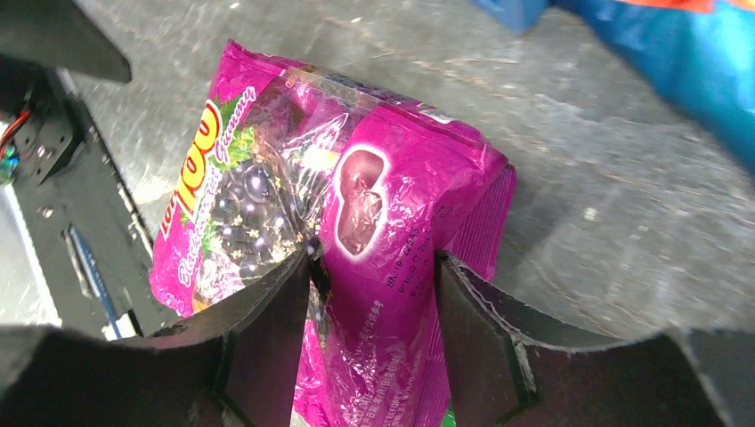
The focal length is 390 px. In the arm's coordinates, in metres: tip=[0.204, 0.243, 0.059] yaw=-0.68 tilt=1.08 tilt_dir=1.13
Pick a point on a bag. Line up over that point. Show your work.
Bag: at (392, 196)
Going straight down, the gripper lands at: (371, 258)
Gap right in the image ≈ 0.018 m
Gap up in the image ≈ 0.019 m
Image right, in the arm's axes = (cos(yaw), sin(yaw)) = (cos(-0.68), sin(-0.68)) = (0.778, -0.629)
Image up, in the arm's axes = (-sin(yaw), cos(yaw)) = (0.629, 0.778)
Move = gap right * image right + gap up * image up = 0.018 * (0.778, -0.629) + 0.019 * (0.629, 0.778) = (0.026, 0.003) m
Target = tip + move = (0.204, 0.243) + (0.026, 0.003) = (0.230, 0.246) m
Distance to move = sqrt(0.026^2 + 0.003^2) = 0.026 m
Lined up before the move (within 0.02 m)? 0.026 >= 0.02, so no
